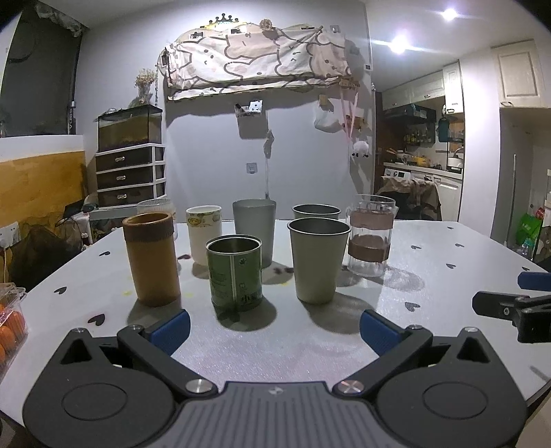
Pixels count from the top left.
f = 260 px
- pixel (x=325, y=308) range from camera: 33.7 centimetres
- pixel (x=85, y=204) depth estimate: 108.1 centimetres
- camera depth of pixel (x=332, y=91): 114.5 centimetres
